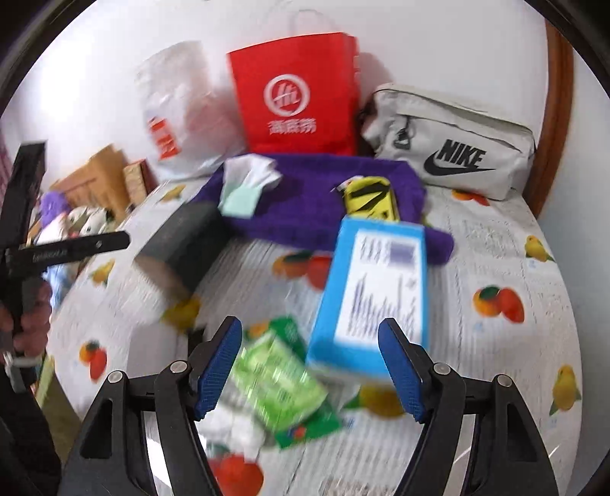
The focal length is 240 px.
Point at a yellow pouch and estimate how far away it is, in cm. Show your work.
Location: (372, 198)
Edges: (344, 202), (395, 198)
Size in pixels = sqrt((395 - 344)^2 + (202 - 198)^2) = 51 px
True size: about 7.3 cm
Distance = focal length * true size / size in pixels = 240 * 7.3 / 51 = 34.4 cm
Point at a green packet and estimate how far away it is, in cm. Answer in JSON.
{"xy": [278, 382], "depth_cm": 16.1}
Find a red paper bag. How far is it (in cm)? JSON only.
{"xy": [297, 99], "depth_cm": 35.4}
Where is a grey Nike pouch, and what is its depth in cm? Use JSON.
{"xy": [454, 149], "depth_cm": 31.5}
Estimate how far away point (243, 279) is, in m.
0.280
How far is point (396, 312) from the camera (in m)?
0.167
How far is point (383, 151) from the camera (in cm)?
38.7
